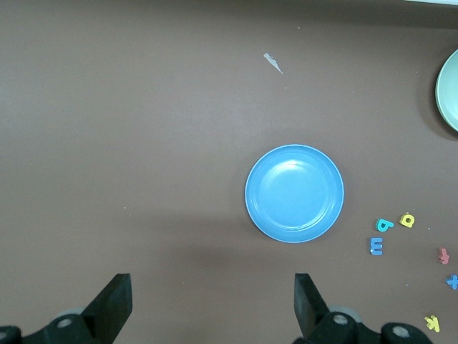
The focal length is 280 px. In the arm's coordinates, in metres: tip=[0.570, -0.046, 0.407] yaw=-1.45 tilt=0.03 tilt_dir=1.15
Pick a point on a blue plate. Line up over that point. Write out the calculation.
Blue plate: pixel (295, 184)
Going straight down, the gripper lands at: (231, 190)
Error right in the image ≈ 0.130 m
Error up in the image ≈ 0.011 m
Image right, in the arm's axes = (cos(yaw), sin(yaw)) = (cos(-1.45), sin(-1.45)) = (0.121, -0.993)
Image up, in the arm's axes = (-sin(yaw), cos(yaw)) = (0.993, 0.121)
Move = error right · image right + error up · image up = 0.130 · (0.121, -0.993) + 0.011 · (0.993, 0.121) = (0.027, -0.128) m
Goal = tip + move = (0.570, -0.046) + (0.027, -0.128) = (0.597, -0.174) m
Length of the move = √(0.027² + (-0.128)²) = 0.131 m
Lined up before moving (within 0.02 m)? 0.131 ≥ 0.02, so no
